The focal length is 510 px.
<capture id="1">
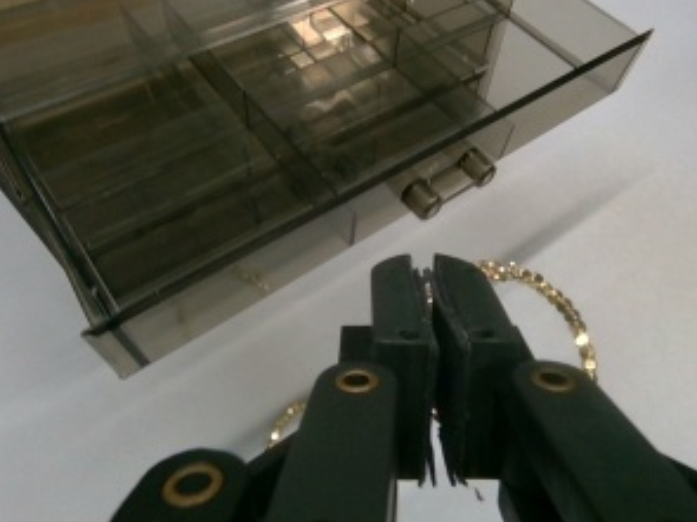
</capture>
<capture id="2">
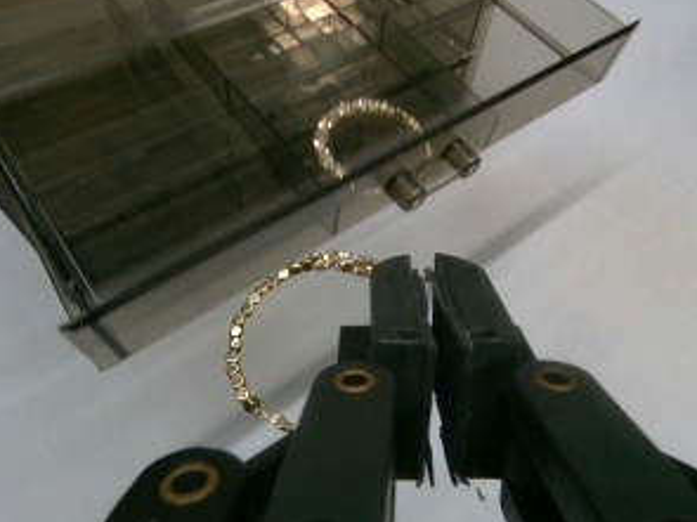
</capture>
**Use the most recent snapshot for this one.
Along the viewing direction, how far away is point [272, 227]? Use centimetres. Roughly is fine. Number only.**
14

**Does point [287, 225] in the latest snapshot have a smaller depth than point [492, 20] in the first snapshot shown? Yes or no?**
yes

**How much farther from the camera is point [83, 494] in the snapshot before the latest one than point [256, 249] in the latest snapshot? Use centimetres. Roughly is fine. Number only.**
5

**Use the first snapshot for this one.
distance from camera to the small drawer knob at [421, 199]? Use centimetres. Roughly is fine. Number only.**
16

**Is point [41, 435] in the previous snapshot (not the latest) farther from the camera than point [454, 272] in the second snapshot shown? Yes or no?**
yes

